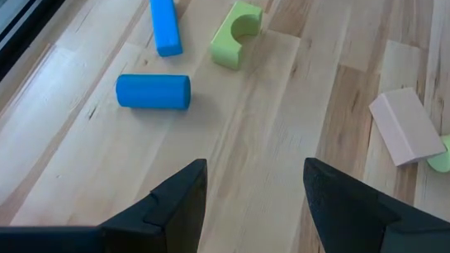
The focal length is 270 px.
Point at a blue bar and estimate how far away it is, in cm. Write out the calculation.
Pixel: (165, 24)
Endpoints: (153, 26), (178, 22)
Size in pixels = sqrt((178 - 153)^2 + (26 - 22)^2) = 25 px
Actual size: about 2.7 cm
Distance from the camera = focal length * actual size / size in pixels = 270 * 2.7 / 25 = 29.2 cm
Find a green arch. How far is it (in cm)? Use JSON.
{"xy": [237, 35], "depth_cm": 27.3}
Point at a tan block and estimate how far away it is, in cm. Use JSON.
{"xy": [405, 126], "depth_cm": 21.9}
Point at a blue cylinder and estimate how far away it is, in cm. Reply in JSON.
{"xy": [153, 92], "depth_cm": 23.6}
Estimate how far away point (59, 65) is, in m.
0.28
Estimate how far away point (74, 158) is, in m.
0.24
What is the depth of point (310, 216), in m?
0.22
